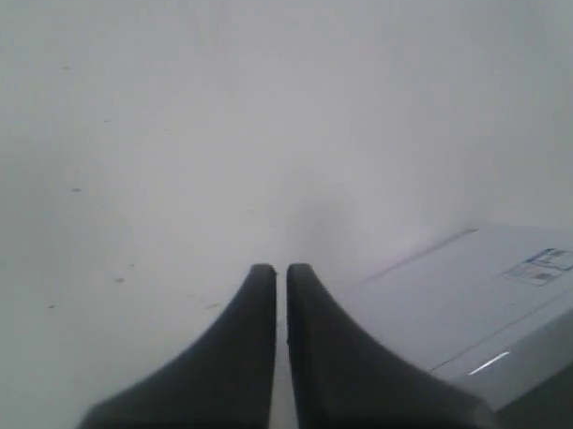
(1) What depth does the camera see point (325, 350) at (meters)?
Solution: about 0.073 meters
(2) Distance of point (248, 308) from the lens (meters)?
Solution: about 0.090 meters
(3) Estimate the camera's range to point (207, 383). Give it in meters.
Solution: about 0.064 meters
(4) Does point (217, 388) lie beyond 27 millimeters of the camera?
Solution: yep
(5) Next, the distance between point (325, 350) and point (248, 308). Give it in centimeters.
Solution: about 2.2 centimeters
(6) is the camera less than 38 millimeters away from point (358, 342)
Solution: nope
